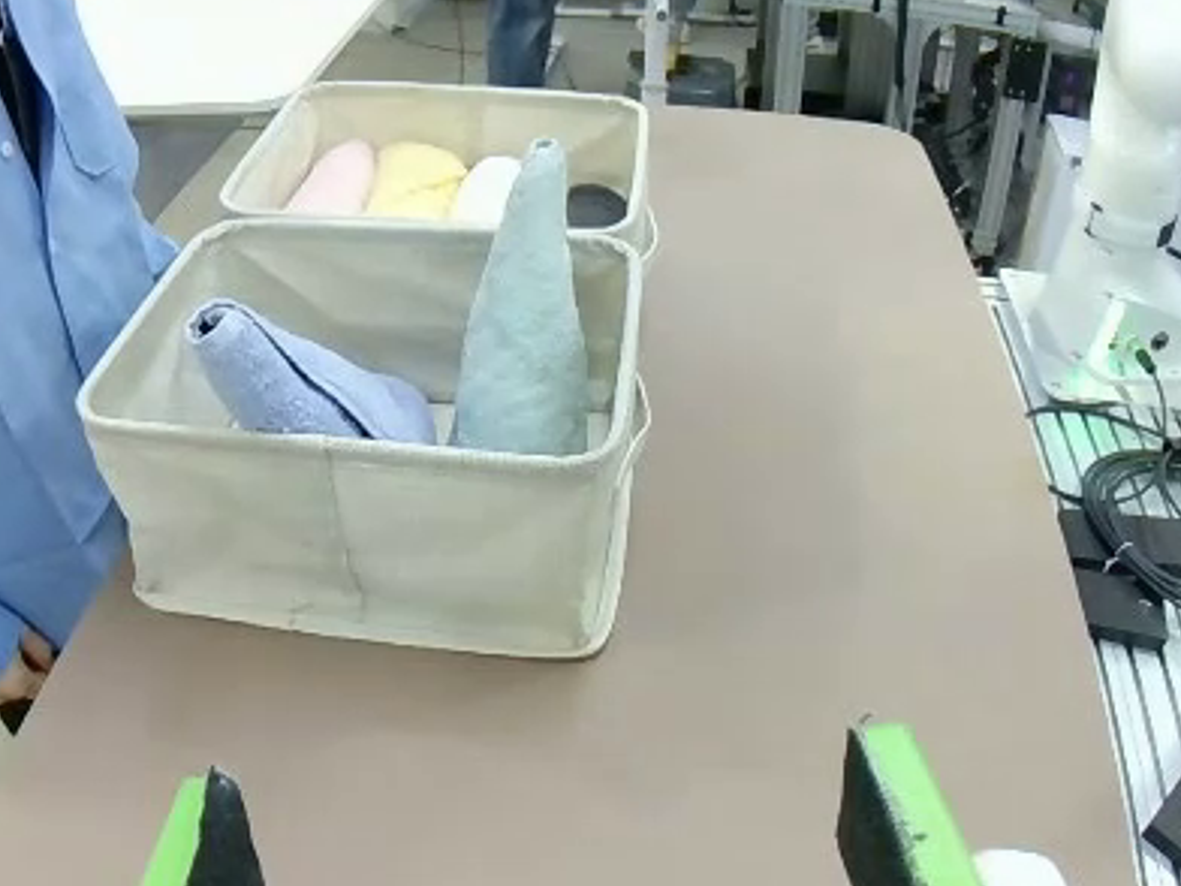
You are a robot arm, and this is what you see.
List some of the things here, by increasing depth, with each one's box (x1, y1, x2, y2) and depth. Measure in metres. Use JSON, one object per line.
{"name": "white fabric bin", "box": [78, 220, 648, 657], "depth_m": 0.544}
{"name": "rolled light green towel", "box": [452, 139, 590, 458], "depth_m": 0.591}
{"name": "rolled black towel", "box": [566, 184, 627, 229], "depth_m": 0.821}
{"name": "rolled white towel", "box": [449, 157, 521, 229], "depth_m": 0.823}
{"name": "white fabric bin", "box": [220, 81, 657, 262], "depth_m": 0.834}
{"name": "rolled pink towel", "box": [283, 139, 377, 217], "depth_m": 0.836}
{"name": "rolled yellow towel", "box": [368, 142, 467, 220], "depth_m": 0.840}

